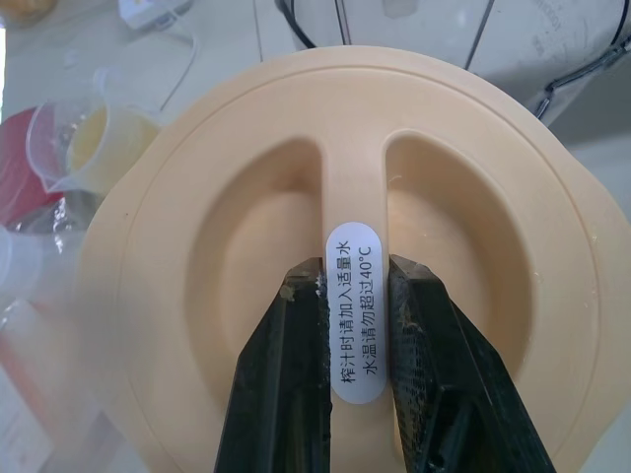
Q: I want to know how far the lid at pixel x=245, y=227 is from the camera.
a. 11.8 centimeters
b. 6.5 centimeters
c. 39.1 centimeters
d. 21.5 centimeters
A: a
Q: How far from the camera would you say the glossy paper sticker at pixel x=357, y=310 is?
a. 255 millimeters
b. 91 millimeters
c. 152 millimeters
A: b
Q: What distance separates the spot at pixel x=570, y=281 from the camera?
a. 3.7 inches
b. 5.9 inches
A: a
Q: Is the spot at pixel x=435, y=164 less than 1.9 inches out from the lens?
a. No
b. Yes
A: a
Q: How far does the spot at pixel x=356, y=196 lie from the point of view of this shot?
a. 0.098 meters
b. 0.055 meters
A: a
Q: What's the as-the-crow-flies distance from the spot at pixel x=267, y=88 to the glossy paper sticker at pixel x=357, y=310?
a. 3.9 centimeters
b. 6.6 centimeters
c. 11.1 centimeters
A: b
